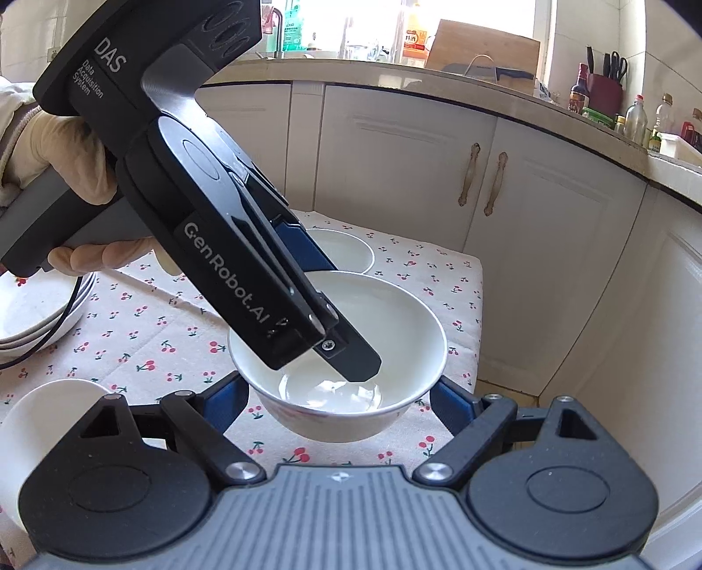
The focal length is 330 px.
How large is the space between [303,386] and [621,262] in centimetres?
76.8

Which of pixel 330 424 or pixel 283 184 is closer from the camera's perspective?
pixel 330 424

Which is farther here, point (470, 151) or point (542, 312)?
point (542, 312)

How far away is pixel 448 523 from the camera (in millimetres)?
41

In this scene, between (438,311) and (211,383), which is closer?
(211,383)

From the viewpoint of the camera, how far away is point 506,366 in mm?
819

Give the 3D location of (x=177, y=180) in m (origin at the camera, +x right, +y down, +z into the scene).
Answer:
(-0.041, -0.030, 0.070)

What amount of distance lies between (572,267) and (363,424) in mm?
726

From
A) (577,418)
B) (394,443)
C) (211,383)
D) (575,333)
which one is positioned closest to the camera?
(577,418)

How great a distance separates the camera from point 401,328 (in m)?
0.175

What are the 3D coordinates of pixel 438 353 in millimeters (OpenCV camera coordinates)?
(44, 24, 143)

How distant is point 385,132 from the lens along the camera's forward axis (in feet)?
2.078

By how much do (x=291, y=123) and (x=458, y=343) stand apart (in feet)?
2.151

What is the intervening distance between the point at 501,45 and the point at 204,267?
1.161m

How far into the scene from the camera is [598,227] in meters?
0.536

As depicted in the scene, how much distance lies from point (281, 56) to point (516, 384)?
1344 mm

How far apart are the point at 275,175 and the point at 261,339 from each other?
0.790m

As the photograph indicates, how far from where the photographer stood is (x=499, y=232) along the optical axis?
647mm

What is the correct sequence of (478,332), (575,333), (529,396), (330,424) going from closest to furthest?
(330,424) < (478,332) < (575,333) < (529,396)

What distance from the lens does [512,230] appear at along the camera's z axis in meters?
0.631

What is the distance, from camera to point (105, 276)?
34.2 centimetres

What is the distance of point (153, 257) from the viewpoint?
390 mm

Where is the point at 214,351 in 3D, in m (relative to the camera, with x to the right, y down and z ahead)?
(-0.110, 0.044, 0.267)
